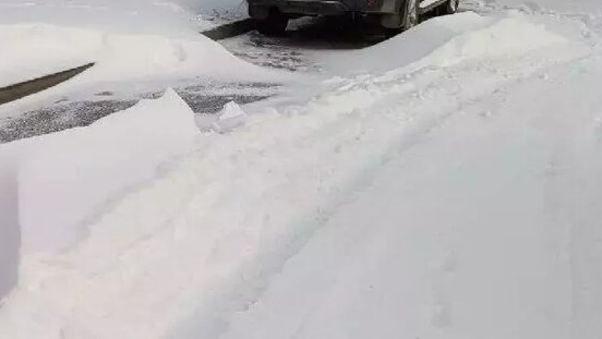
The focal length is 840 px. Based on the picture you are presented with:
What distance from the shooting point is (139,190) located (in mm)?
4448

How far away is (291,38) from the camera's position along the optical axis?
35.4ft

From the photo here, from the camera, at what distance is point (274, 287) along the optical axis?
3936 millimetres

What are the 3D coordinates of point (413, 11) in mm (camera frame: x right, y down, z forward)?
(1459, -2042, 10682)

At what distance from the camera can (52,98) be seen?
730 cm

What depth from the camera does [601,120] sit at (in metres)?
6.80

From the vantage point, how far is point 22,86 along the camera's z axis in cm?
738

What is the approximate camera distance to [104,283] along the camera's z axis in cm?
369

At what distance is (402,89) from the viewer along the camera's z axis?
7493 millimetres

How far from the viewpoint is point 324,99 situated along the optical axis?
6919 mm
